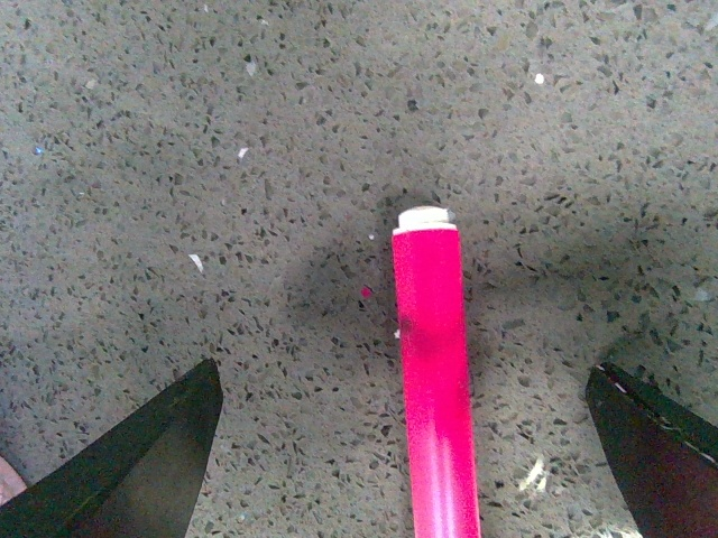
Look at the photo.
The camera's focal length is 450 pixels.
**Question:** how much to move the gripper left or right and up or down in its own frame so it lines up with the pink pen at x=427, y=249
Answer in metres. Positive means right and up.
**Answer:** 0.007, 0.025

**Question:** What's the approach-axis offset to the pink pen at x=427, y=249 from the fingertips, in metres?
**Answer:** 0.014

